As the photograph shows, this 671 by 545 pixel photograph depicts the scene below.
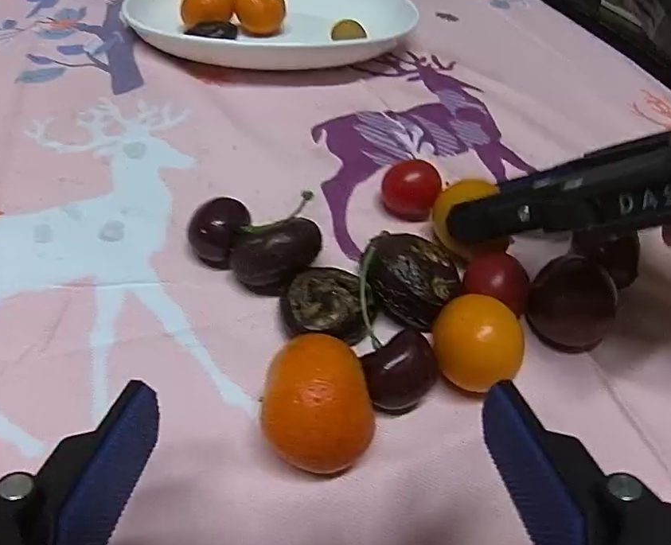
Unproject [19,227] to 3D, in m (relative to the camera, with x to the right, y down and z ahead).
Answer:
(-0.156, -0.021, 0.205)

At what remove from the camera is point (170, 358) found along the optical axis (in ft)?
0.577

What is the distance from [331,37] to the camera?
35.3 cm

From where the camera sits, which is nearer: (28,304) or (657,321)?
(28,304)

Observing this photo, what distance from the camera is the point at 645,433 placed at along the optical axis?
0.172 metres

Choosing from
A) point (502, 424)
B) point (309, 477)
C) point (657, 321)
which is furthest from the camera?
point (657, 321)

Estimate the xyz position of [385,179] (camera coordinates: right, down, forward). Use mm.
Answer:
(25, -46, 241)

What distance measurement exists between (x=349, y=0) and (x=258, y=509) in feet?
1.514

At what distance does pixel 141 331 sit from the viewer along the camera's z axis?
0.181 metres

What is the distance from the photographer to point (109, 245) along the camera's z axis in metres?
0.208

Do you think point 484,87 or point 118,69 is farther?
point 484,87

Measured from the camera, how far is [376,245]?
19.5 cm

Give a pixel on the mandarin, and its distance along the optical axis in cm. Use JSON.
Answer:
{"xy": [318, 402], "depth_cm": 13.5}

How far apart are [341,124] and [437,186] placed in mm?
89

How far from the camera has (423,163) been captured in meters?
0.240

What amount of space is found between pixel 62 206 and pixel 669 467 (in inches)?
12.13

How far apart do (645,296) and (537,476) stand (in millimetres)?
200

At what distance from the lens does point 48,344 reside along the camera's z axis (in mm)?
169
